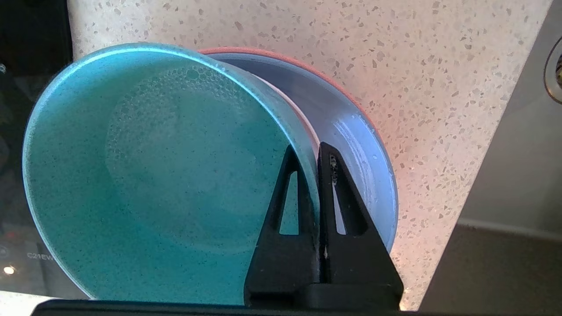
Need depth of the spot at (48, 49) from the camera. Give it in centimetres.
17.4
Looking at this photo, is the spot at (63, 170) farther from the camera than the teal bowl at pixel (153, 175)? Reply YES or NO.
NO.
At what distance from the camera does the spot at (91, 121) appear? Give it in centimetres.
14.9
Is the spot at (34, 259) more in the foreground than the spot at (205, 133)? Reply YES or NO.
NO.
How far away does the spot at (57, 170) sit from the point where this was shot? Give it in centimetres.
14.4
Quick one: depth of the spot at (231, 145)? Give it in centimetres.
16.7
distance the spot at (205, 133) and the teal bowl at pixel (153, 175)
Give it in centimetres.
4.3
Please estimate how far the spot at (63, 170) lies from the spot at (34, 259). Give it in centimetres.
13.3
